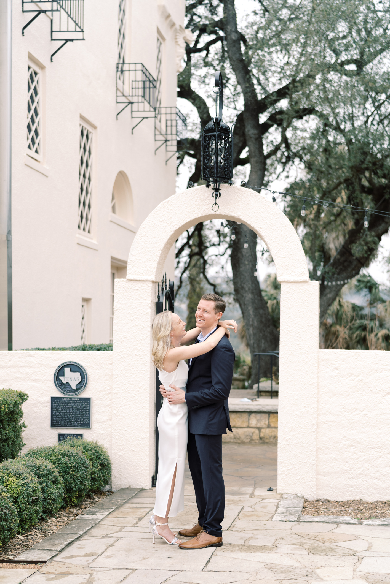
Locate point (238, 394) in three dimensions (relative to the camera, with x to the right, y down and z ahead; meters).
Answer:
(0.88, 2.09, 12.29)

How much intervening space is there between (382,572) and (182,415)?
1.65 meters

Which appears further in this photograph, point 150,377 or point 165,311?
point 150,377

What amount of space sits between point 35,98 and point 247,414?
552 centimetres

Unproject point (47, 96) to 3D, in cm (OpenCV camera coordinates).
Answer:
(-206, -272, 837)

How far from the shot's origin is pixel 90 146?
10.5m

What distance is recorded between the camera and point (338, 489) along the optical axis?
568cm

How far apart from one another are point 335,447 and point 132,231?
804cm

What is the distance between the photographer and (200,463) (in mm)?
4379

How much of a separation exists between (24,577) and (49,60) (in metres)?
6.90

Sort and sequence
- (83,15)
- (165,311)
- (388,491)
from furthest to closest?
(83,15) > (388,491) > (165,311)

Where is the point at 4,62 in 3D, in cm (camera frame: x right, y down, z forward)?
(-216, -261, 682)

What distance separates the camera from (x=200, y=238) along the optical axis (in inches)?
698

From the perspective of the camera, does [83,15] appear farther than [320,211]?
No

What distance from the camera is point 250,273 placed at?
556 inches

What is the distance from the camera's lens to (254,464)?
24.9 feet

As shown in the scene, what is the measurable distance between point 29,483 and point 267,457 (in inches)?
163

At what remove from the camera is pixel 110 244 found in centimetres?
1119

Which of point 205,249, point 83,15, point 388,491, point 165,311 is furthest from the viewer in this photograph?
point 205,249

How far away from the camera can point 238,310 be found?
2330cm

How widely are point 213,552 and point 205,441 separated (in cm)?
76

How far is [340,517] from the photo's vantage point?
16.8 feet

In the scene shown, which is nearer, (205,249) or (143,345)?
(143,345)
